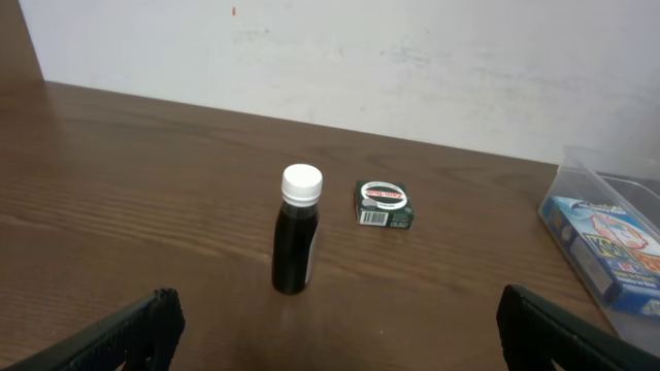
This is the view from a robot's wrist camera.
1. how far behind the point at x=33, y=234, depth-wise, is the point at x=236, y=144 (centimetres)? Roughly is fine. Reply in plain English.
Around 20 cm, I think.
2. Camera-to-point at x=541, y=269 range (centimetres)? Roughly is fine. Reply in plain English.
37 cm, roughly.
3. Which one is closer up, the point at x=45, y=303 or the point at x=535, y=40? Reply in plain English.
The nearer one is the point at x=45, y=303.
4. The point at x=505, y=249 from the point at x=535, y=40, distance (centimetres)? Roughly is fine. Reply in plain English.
Around 34 cm.
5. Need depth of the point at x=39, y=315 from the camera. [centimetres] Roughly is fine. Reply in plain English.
It's roughly 24 cm from the lens.
